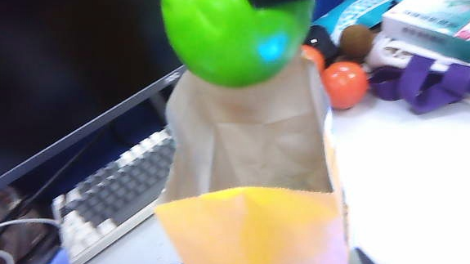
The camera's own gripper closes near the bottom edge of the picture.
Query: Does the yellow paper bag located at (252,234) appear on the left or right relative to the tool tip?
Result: Right.
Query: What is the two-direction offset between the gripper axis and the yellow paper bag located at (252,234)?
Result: Right 1.4 cm and down 8.2 cm.
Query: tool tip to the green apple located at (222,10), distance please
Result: 10.7 cm.
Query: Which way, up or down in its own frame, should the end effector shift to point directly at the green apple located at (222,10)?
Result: Up.
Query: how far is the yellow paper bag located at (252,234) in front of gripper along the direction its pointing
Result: 7.8 cm.
